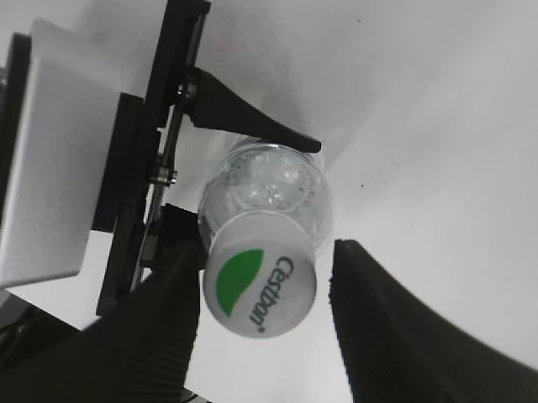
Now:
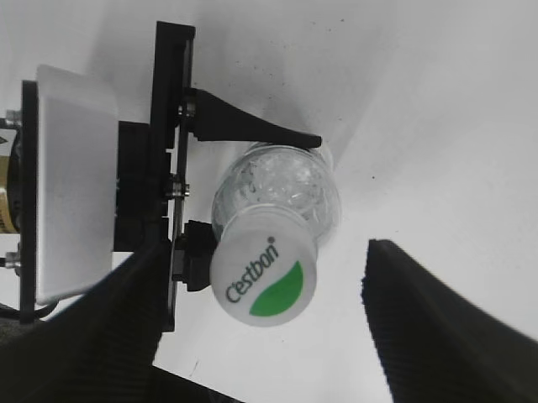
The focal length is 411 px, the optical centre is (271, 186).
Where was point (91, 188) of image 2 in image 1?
[75, 168]
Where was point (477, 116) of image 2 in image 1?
[474, 144]
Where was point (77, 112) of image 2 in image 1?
[73, 81]
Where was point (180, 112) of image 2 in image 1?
[179, 92]
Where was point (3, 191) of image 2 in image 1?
out of view
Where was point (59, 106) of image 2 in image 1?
[53, 71]
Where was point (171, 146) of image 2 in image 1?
[163, 125]
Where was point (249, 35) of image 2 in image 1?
[260, 19]
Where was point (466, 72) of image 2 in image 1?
[472, 98]
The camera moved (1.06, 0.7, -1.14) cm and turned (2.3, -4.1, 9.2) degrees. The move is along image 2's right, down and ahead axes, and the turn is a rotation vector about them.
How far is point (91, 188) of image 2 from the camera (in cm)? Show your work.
In image 1: (75, 168)
Lens distortion: small
With the camera's turn undone = (75, 168) rotated by (-2.3, 4.1, -9.2) degrees = (111, 213)
Shift in y = 213 - 188 = 25 px
Pixels from centre = 213 - 186 = 27 px
Depth = (focal length * move down - pixels from centre * move ahead) / shift = (411 * 0.7 - 27 * (-1.14)) / 25 = (287.7 - (-30.78)) / 25 = 318.48 / 25 = 12.7 cm
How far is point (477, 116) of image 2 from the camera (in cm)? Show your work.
In image 1: (474, 144)
Lens distortion: small
With the camera's turn undone = (474, 144) rotated by (-2.3, 4.1, -9.2) degrees = (502, 124)
Shift in x = 502 - 477 = 25 px
Pixels from centre = 502 - 271 = 231 px
Depth = (focal length * move right - pixels from centre * move ahead) / shift = (411 * 1.06 - 231 * (-1.14)) / 25 = (435.66 - (-263.34)) / 25 = 699 / 25 = 28.0 cm
